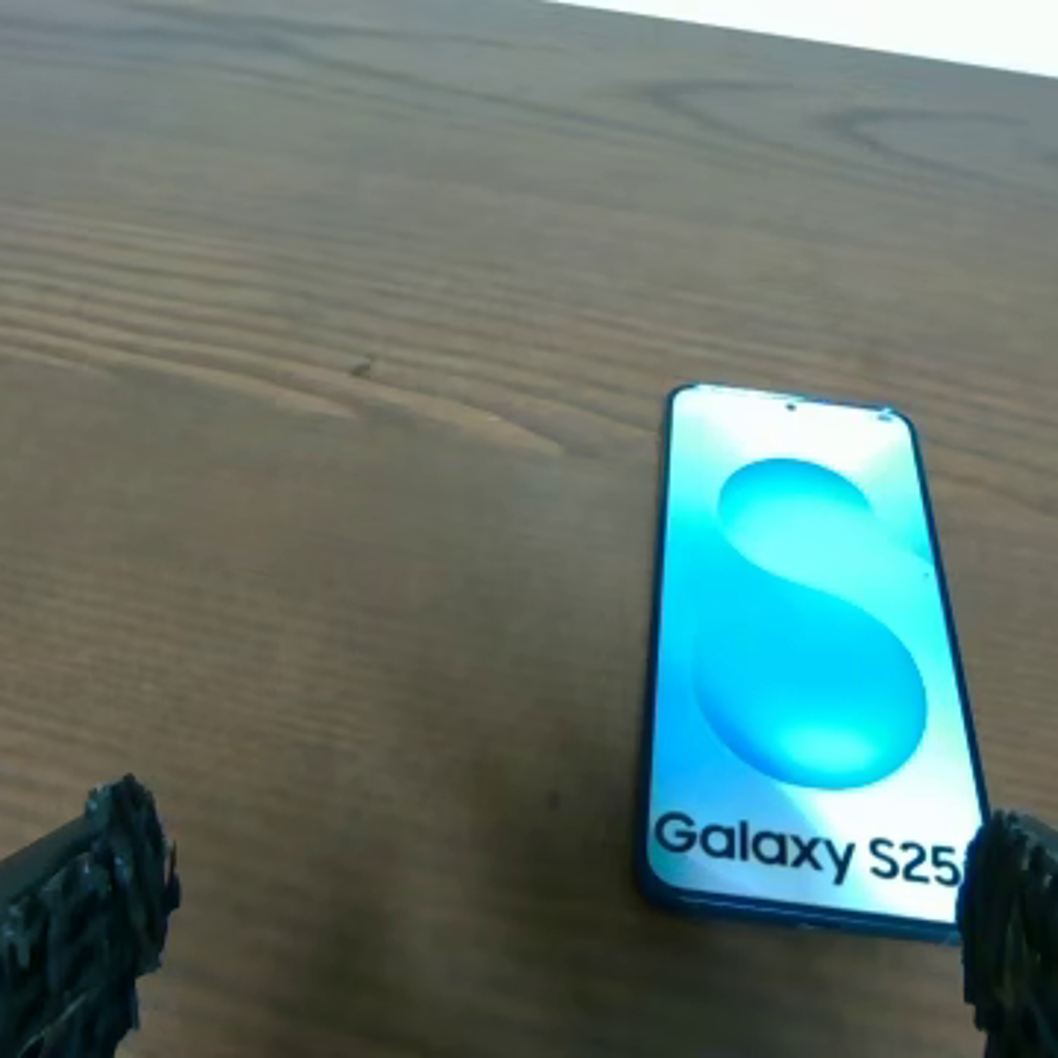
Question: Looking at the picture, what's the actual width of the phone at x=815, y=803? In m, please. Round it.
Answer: ~0.07 meters

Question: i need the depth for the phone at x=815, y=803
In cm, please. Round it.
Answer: ~20 centimeters

